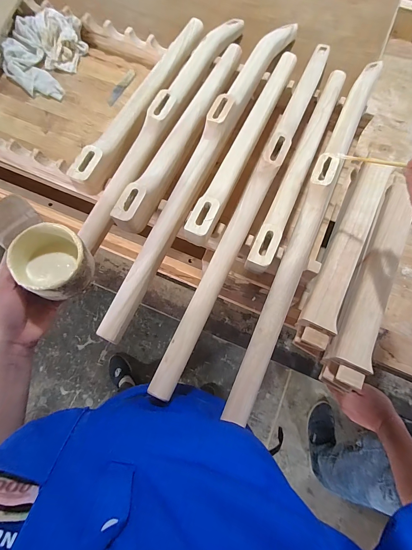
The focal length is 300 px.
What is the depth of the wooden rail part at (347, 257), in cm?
54.5
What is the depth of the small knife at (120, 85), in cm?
62.6
